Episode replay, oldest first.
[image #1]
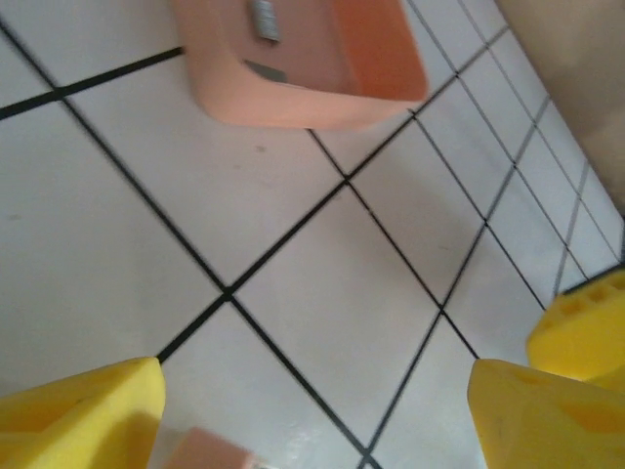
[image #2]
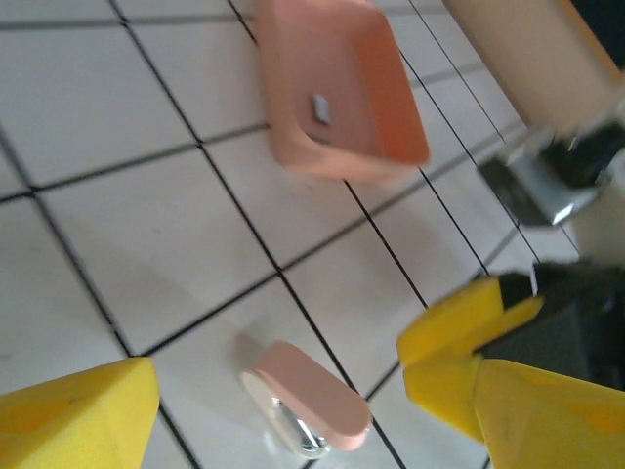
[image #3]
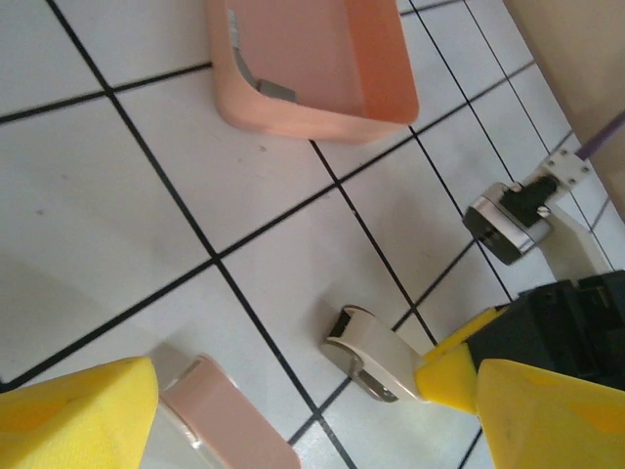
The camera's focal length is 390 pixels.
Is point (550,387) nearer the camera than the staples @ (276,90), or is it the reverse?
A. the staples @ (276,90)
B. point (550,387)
B
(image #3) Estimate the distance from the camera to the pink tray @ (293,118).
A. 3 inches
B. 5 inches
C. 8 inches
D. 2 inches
C
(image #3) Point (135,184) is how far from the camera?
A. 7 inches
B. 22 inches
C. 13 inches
A
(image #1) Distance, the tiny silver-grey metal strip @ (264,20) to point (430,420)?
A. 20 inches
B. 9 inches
B
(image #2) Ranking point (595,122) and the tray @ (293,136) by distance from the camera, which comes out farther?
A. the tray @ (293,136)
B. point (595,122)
A
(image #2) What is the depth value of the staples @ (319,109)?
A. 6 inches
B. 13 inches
B
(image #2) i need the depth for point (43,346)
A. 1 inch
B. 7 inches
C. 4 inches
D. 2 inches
B
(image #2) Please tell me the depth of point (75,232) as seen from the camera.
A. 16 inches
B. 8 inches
B
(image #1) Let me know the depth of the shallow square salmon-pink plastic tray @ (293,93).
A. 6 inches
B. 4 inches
A
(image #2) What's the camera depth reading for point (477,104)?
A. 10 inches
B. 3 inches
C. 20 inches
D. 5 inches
C
